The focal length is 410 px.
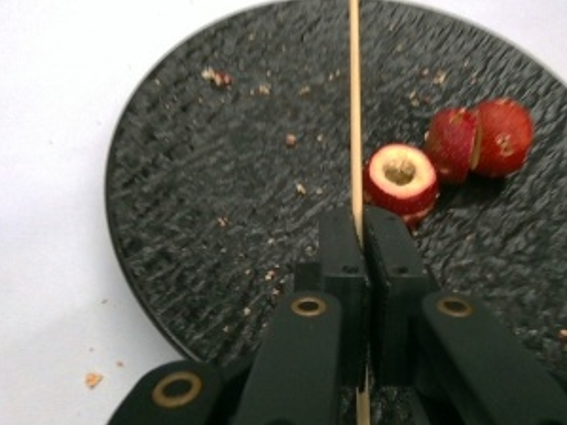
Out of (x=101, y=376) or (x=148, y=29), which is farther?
(x=148, y=29)

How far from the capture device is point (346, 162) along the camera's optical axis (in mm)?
175

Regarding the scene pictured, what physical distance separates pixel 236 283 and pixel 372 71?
0.417ft

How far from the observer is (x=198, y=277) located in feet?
0.45

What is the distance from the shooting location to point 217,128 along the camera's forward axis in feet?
0.58

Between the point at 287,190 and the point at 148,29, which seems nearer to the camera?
the point at 287,190

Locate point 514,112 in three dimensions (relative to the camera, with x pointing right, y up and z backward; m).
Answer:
(0.091, 0.039, -0.155)

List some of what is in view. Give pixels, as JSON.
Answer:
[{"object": "thin wooden skewer", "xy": [353, 105]}]

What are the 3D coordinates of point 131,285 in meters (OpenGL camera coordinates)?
(-0.047, -0.023, -0.131)

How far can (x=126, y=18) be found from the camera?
0.23 metres

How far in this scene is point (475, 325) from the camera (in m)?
0.06

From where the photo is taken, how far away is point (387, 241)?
0.09 metres

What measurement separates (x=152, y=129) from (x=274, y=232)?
0.06 m

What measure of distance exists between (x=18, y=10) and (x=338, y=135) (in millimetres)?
189

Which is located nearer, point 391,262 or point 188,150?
point 391,262

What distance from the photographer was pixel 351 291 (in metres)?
0.08

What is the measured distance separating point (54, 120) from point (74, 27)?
0.217 feet

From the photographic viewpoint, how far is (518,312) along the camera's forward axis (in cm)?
13.6
